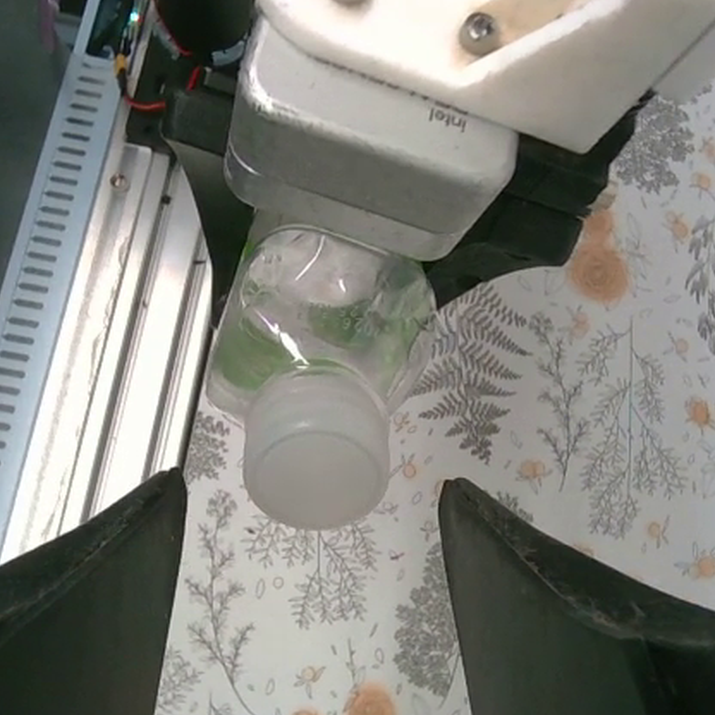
Quick one: is the cap at (313, 425) under 6 cm wide? (Y/N) Answer: Y
